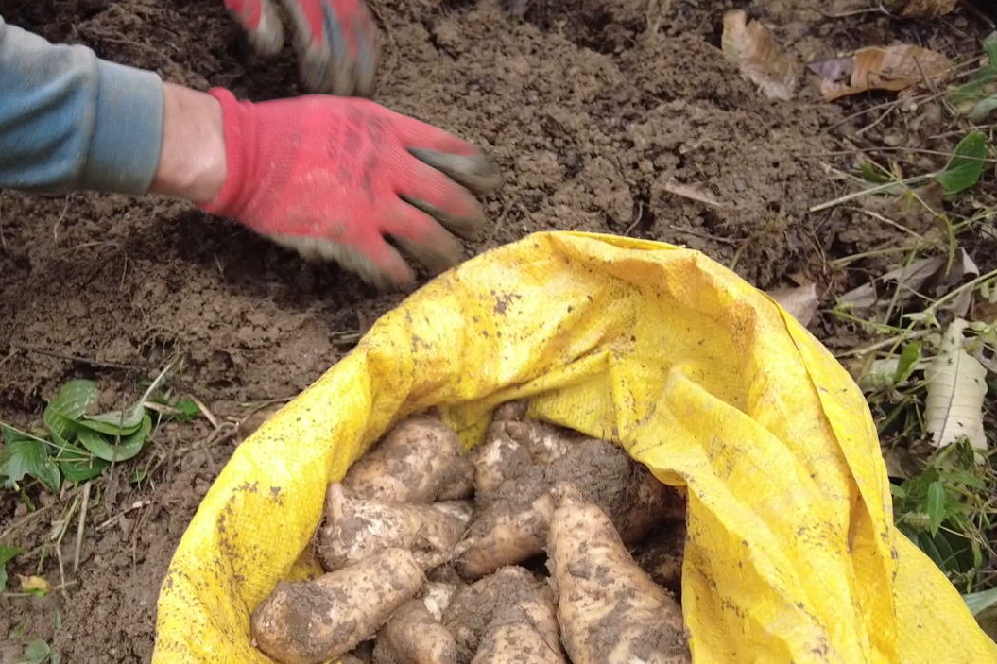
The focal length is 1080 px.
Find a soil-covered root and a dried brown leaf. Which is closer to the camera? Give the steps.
Soil-covered root: pixel (532, 505), depth ≈ 66.0 cm
Dried brown leaf: pixel (881, 69), depth ≈ 85.2 cm
Depths: 66.0 < 85.2
Closer: soil-covered root
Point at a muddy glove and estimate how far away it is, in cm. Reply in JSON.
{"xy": [351, 183], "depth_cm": 69.3}
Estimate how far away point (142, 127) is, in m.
0.661
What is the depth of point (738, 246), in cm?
76.5
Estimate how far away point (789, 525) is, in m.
0.545
